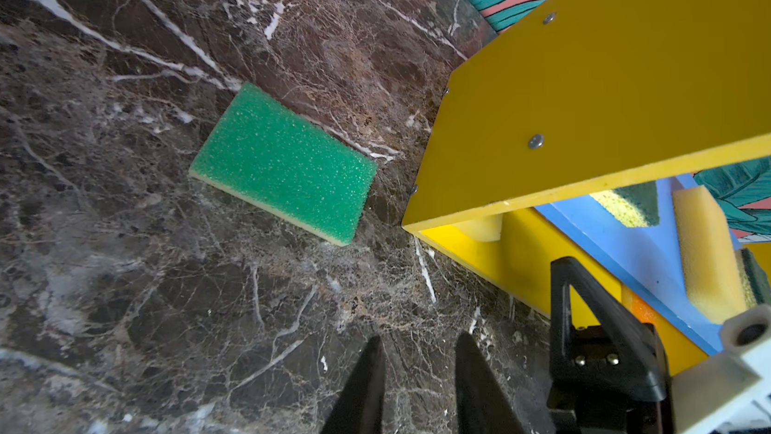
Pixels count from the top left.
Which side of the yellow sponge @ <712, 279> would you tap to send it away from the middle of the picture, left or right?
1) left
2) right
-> 1
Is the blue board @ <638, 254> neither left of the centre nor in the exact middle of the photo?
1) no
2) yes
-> 2
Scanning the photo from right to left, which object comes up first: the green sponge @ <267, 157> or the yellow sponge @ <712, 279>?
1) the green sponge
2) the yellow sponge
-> 2
